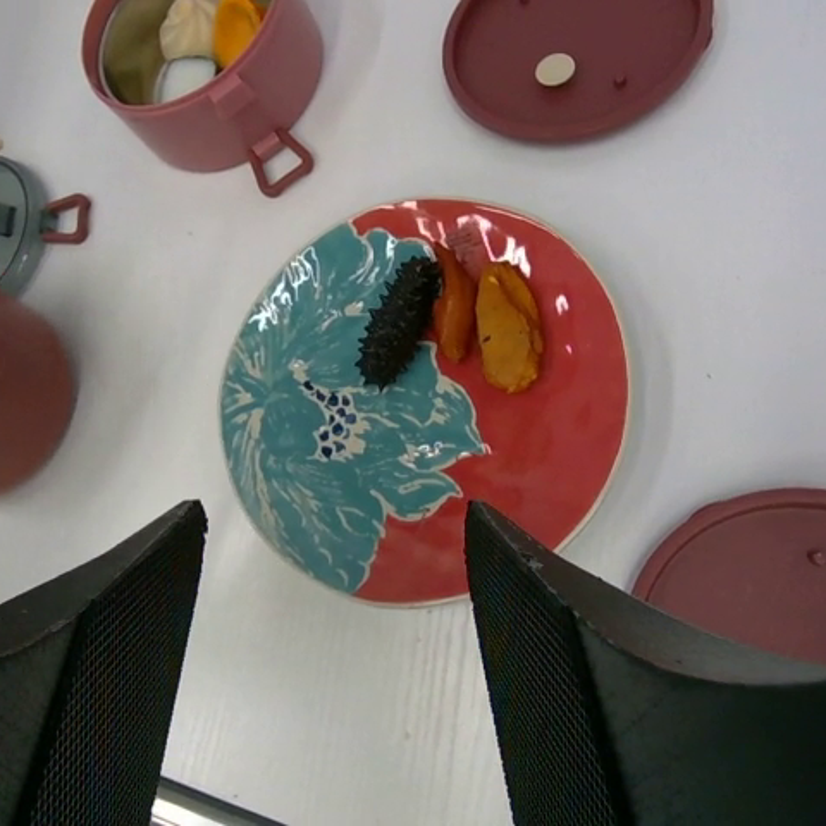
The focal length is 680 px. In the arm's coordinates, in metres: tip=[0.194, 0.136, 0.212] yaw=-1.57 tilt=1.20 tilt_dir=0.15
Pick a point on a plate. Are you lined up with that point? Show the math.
Plate: pixel (355, 477)
Where the gripper would land if lowered vertically: (476, 575)
Error right in the image ≈ -0.059 m
Error up in the image ≈ 0.050 m
Image right, in the arm's axes = (cos(yaw), sin(yaw)) = (cos(-1.57), sin(-1.57)) = (0.001, -1.000)
Image up, in the arm's axes = (-sin(yaw), cos(yaw)) = (1.000, 0.001)
Move = error right * image right + error up * image up = -0.059 * (0.001, -1.000) + 0.050 * (1.000, 0.001) = (0.050, 0.059) m
Target = tip + move = (0.194, 0.136) + (0.050, 0.059) = (0.244, 0.195) m
Distance to move = sqrt(0.050^2 + 0.059^2) = 0.077 m
Lined up (within 0.02 m)? 0.077 >= 0.02, so no
